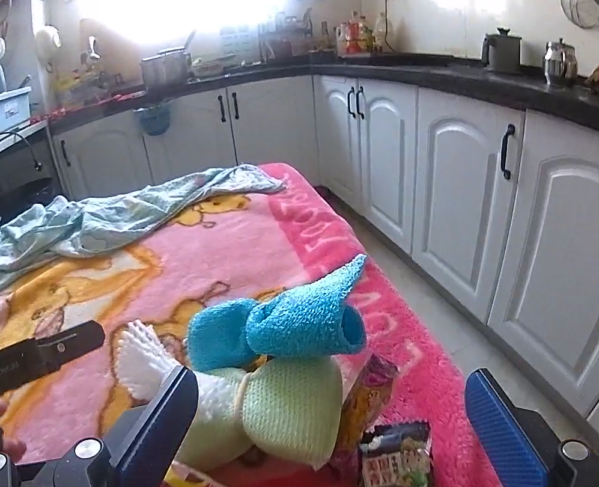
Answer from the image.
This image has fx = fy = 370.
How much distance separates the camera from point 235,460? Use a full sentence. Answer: The depth of point 235,460 is 22.3 cm.
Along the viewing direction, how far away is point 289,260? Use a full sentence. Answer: The estimated depth of point 289,260 from the camera is 44.4 cm.
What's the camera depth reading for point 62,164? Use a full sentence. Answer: From the look of it, point 62,164 is 144.3 cm from the camera.
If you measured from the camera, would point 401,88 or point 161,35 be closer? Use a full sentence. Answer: In the depth comparison of point 401,88 and point 161,35, the closer one is point 401,88.
